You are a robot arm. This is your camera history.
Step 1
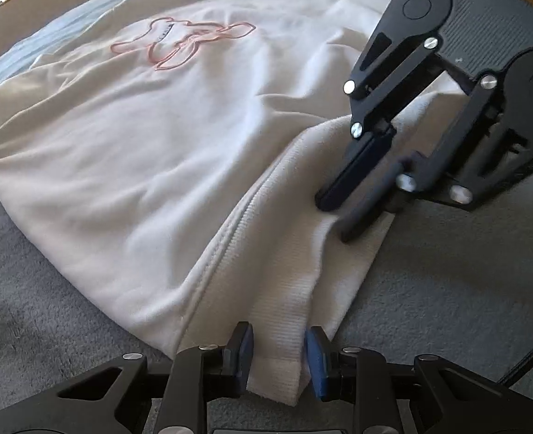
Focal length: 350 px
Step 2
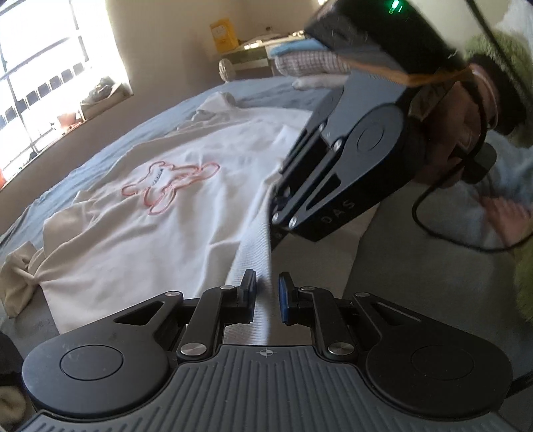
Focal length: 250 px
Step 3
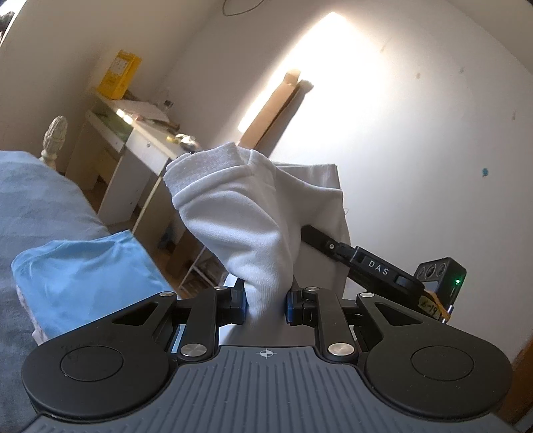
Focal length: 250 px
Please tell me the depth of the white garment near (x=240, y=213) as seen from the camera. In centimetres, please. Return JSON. {"value_cm": 13.6}
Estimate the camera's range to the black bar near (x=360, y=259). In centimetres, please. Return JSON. {"value_cm": 22.7}
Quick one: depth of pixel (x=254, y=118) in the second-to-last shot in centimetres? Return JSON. {"value_cm": 51.5}
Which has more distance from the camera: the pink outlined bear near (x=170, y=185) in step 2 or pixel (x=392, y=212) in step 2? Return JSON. {"value": "pink outlined bear near (x=170, y=185) in step 2"}
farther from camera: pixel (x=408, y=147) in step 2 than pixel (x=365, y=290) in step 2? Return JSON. {"value": false}
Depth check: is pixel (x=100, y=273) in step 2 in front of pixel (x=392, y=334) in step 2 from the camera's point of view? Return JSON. {"value": false}
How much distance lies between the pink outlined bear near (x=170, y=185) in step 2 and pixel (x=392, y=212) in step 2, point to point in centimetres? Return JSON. {"value_cm": 30.8}
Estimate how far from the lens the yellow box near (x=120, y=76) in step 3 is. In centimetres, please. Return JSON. {"value_cm": 101.4}
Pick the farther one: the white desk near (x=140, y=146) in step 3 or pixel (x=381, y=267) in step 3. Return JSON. {"value": "white desk near (x=140, y=146) in step 3"}
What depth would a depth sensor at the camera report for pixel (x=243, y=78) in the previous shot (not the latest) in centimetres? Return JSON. {"value_cm": 160.6}
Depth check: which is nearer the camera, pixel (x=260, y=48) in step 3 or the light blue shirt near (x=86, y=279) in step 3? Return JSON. {"value": "light blue shirt near (x=86, y=279) in step 3"}
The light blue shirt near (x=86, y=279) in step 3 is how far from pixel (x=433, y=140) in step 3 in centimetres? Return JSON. {"value_cm": 156.7}
